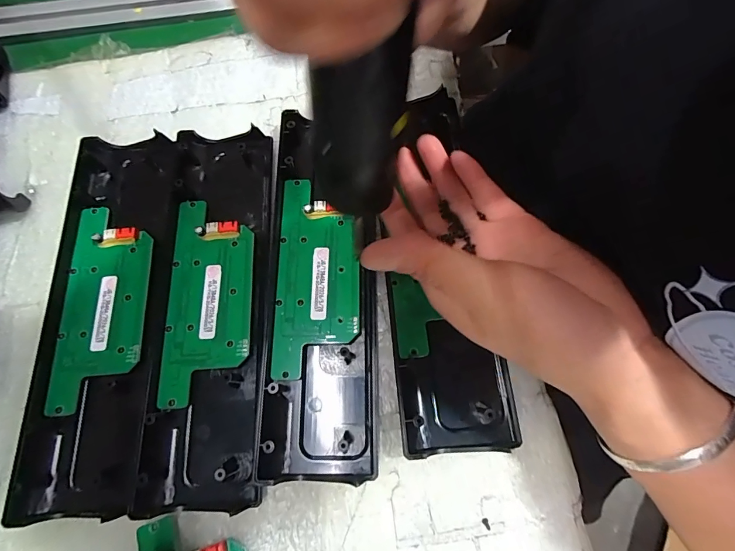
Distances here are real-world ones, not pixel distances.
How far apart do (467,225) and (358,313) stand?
3.46 inches

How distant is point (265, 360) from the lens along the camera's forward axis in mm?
239

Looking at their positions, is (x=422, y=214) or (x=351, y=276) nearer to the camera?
(x=422, y=214)

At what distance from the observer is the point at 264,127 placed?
0.306 metres

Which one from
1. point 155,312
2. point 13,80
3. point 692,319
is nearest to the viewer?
point 692,319

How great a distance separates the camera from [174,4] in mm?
354

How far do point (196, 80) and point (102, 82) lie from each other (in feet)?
0.273

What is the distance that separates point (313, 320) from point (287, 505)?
0.106m

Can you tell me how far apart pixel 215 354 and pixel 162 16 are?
1.085ft

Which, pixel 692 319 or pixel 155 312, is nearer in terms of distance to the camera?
pixel 692 319

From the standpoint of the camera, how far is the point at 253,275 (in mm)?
259

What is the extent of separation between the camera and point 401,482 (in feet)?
0.753

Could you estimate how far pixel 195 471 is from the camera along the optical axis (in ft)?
0.745

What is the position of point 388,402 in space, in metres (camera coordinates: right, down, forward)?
(0.013, 0.079, 0.244)

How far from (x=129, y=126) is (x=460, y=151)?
26.6 centimetres

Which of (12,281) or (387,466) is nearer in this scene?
(387,466)

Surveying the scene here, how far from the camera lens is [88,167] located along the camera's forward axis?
28.2 centimetres

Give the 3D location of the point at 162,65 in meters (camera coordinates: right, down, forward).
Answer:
(-0.176, -0.180, 0.321)

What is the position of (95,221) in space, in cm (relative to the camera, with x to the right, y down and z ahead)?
(-19.4, -3.8, 27.0)

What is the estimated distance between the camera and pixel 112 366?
0.241 metres

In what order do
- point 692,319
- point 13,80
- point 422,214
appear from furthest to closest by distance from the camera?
point 13,80 > point 422,214 > point 692,319

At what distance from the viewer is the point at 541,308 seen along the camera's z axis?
15.1 centimetres
